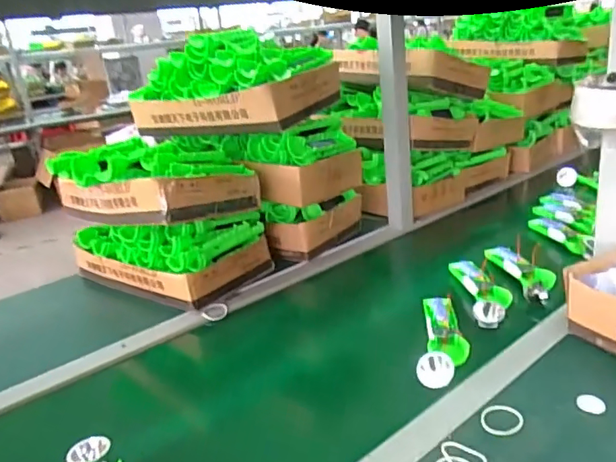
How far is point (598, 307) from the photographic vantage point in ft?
2.24

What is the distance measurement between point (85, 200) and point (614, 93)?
926mm

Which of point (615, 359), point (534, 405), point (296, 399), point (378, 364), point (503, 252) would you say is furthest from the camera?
point (378, 364)

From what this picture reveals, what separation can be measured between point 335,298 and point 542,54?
3.531ft

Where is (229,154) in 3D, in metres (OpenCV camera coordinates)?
(-0.167, -0.164, 1.113)

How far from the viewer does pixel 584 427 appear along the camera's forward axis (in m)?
0.58

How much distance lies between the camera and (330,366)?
1138mm

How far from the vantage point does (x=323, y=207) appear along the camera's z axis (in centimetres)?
114.2

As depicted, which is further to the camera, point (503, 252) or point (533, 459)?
point (503, 252)

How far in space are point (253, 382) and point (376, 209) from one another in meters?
0.51

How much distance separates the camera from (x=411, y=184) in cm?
119.7

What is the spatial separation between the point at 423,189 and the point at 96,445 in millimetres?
893

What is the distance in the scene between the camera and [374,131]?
1299mm

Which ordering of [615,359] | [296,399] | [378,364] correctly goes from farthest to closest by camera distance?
1. [378,364]
2. [296,399]
3. [615,359]

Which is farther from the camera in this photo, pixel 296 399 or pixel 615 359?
pixel 296 399

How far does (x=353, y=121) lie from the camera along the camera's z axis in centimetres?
130.3

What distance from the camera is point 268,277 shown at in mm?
1054

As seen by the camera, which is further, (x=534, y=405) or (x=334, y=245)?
(x=334, y=245)

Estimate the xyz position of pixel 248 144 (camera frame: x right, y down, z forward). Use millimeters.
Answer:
(-125, -183, 1099)

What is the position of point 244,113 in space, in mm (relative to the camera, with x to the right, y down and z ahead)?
(-117, -217, 960)

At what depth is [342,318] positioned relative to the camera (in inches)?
45.93

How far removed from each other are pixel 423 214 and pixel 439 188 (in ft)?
0.29

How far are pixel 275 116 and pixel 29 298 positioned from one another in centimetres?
70.8
